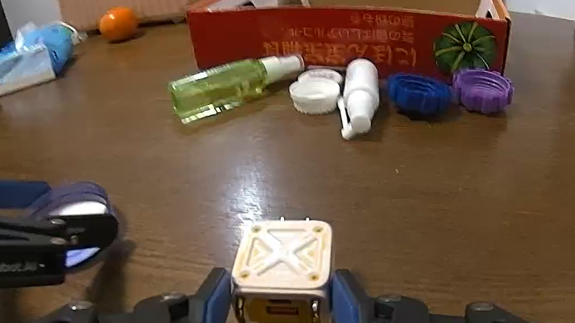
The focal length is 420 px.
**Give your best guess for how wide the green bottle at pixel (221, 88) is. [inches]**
About 1.5 inches

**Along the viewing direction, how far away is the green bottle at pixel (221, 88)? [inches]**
About 14.2 inches

